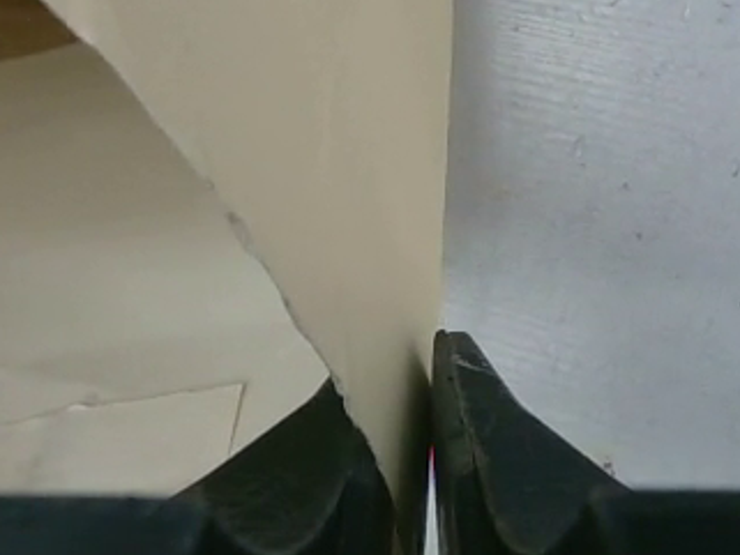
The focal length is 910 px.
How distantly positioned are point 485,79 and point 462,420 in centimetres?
23.6

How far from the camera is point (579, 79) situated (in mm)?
312

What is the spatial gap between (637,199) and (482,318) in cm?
7.0

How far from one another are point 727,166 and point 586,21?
7.0cm

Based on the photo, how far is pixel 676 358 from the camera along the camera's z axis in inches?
12.44

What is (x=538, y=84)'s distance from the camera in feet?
1.036

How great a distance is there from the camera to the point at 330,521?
0.074 m

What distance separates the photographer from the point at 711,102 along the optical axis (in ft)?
0.994

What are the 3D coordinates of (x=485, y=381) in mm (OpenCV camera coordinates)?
(15, 13, 117)

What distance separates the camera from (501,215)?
324 mm

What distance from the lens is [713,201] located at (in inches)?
12.07

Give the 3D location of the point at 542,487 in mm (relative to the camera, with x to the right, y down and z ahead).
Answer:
(16, 19, 83)

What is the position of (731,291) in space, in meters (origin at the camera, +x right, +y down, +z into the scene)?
(0.126, 0.005, 0.309)

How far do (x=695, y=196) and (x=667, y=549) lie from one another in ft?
0.972

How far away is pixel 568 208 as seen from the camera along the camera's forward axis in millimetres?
318

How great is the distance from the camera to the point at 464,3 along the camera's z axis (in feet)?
1.041
